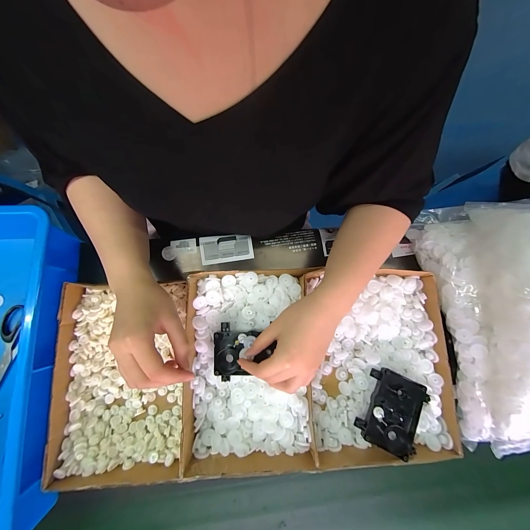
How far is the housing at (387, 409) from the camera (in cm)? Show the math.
Edge pixels: (404, 376), (380, 448)
Actual size ≈ 11.0 cm
Size in pixels = sqrt((404 - 380)^2 + (448 - 376)^2) = 76 px
Focal length ≈ 230 px
Depth = focal length * actual size / size in pixels = 230 * 11.0 / 76 = 33.3 cm
